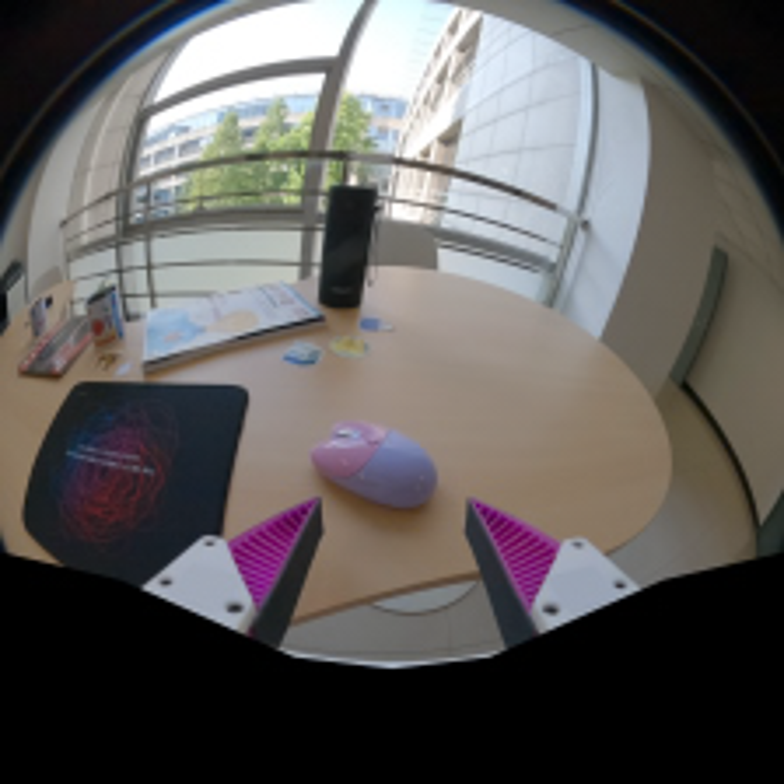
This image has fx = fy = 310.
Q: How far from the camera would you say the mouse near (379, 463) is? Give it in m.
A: It's about 0.215 metres away.
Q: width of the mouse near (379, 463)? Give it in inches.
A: It's about 2.1 inches across.
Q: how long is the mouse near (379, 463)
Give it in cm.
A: My estimate is 8.7 centimetres.
